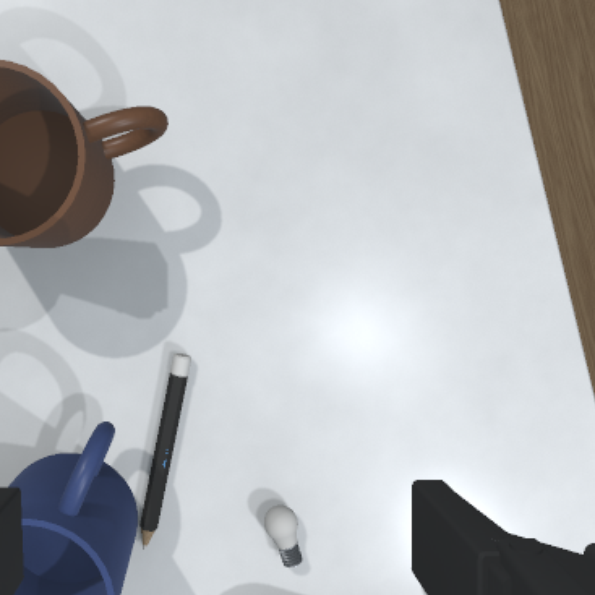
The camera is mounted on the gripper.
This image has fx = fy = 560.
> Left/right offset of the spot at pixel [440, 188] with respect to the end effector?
12.9 centimetres right
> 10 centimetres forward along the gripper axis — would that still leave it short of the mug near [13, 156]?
yes
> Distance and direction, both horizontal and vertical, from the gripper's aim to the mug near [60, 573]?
9.1 centimetres left and 12.6 centimetres down
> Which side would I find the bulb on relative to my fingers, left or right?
right
